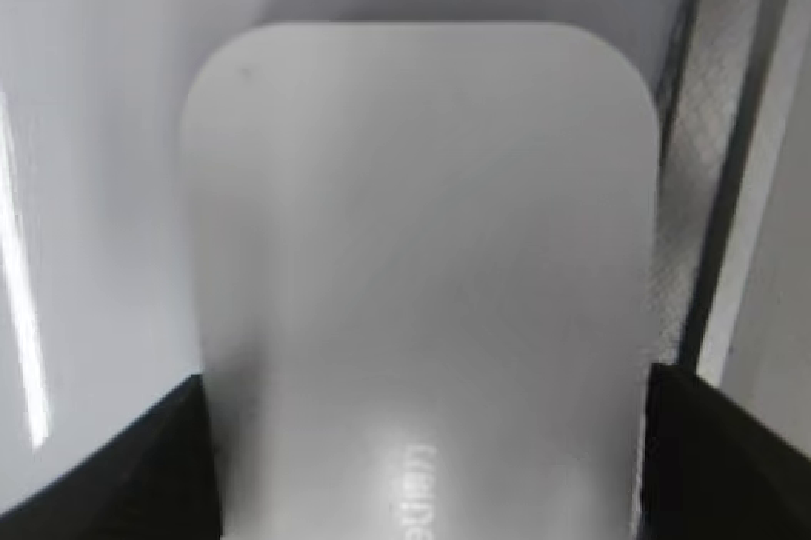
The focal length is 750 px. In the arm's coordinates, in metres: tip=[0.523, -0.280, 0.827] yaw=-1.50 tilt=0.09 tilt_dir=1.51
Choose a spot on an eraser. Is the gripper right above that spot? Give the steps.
Eraser: pixel (423, 337)
Spot straight below the gripper: (433, 419)
Error right in the image ≈ -0.001 m
Error up in the image ≈ 0.021 m
Image right, in the arm's axes = (cos(yaw), sin(yaw)) = (cos(-1.50), sin(-1.50)) = (0.071, -0.997)
Image up, in the arm's axes = (-sin(yaw), cos(yaw)) = (0.997, 0.071)
Move = error right * image right + error up * image up = -0.001 * (0.071, -0.997) + 0.021 * (0.997, 0.071) = (0.021, 0.002) m
Target = tip + move = (0.523, -0.280) + (0.021, 0.002) = (0.544, -0.278) m
Length of the move = sqrt(0.021^2 + 0.002^2) = 0.021 m
Lined up (within 0.02 m)? 0.021 >= 0.02, so no
